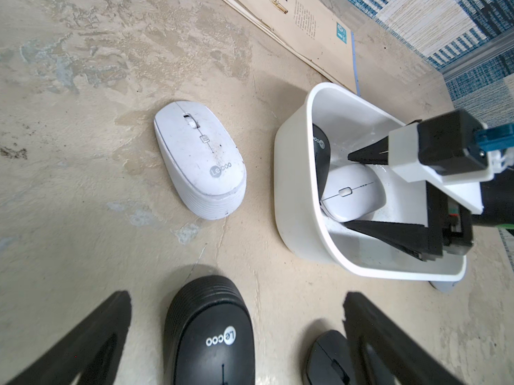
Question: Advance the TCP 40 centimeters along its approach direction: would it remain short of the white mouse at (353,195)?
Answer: No.

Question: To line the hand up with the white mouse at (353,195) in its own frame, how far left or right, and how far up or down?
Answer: The gripper should go 12.3 centimeters right and 4.8 centimeters down.

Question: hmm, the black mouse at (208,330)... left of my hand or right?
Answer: Left, no doubt.

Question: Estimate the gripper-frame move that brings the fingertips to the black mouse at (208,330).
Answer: Using the gripper's own axes, the move from the fingertips to the black mouse at (208,330) is 2.0 centimeters left, 5.5 centimeters down and 2.2 centimeters forward.

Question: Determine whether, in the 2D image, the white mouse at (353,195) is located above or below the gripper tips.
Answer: The white mouse at (353,195) appears above the gripper tips in the 2D image.

